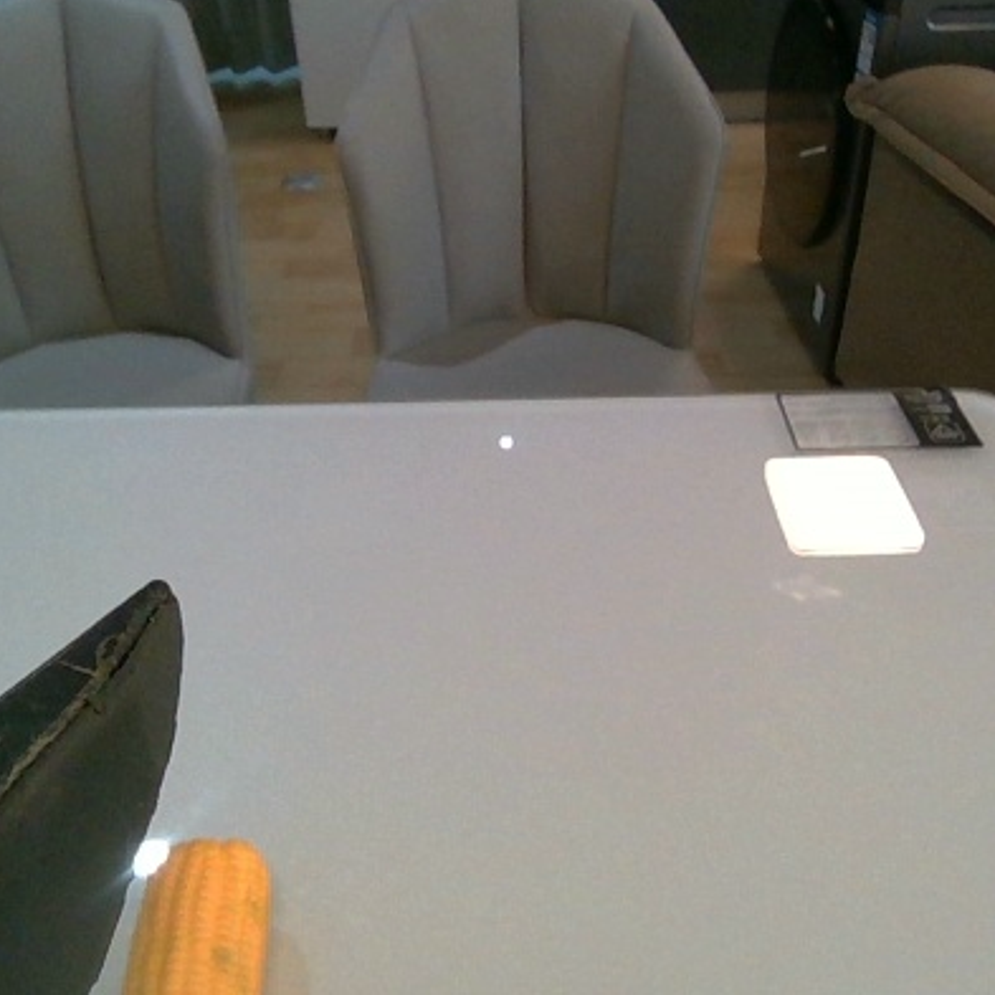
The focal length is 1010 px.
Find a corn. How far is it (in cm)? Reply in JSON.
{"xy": [203, 912], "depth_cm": 37.5}
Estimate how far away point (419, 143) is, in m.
1.180
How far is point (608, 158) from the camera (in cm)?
119.5
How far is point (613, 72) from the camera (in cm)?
115.0
